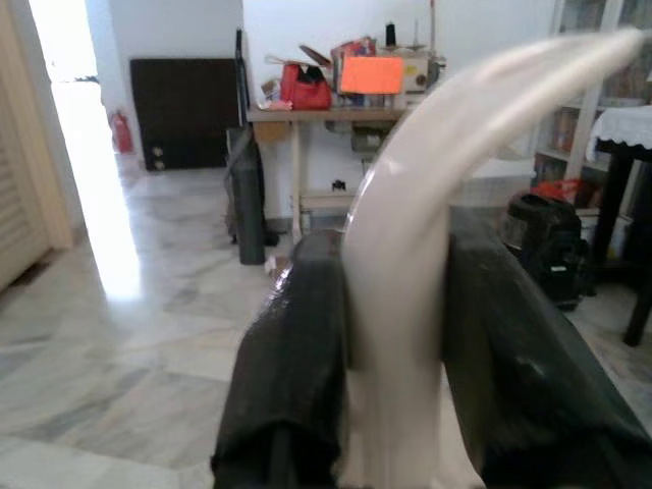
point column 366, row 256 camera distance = 7.2 cm
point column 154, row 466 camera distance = 98.8 cm
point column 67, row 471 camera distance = 97.3 cm
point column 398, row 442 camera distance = 9.0 cm
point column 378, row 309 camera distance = 7.6 cm
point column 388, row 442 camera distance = 9.0 cm
